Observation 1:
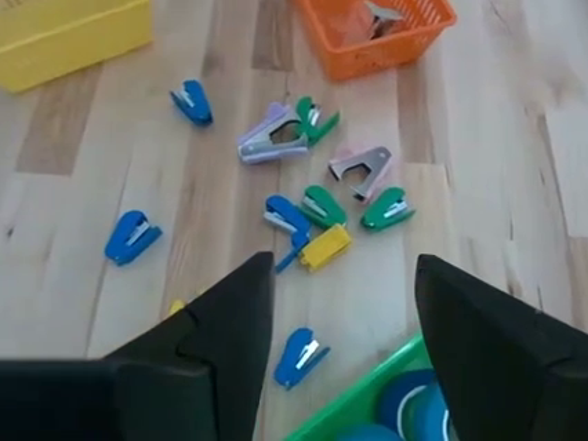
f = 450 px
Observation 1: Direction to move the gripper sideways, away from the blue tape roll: left.
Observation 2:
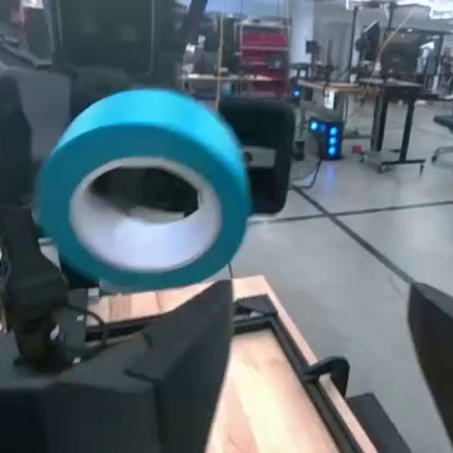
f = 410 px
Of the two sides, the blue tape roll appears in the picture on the left.
